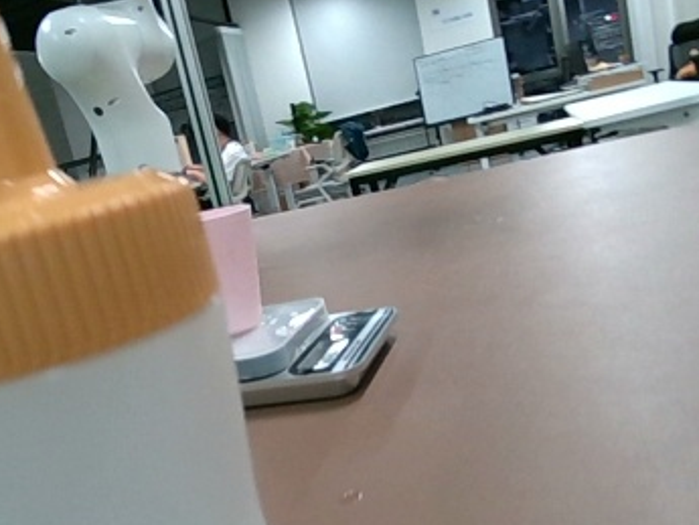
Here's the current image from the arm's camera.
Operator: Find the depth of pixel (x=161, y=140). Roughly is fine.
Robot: 115 cm
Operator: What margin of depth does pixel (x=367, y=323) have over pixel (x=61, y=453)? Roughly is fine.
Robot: 47 cm
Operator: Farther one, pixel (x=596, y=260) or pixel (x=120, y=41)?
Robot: Pixel (x=120, y=41)
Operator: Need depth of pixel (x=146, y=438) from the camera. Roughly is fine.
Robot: 10 cm
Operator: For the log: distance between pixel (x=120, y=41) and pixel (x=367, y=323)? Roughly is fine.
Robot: 70 cm
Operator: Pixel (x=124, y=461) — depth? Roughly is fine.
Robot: 10 cm
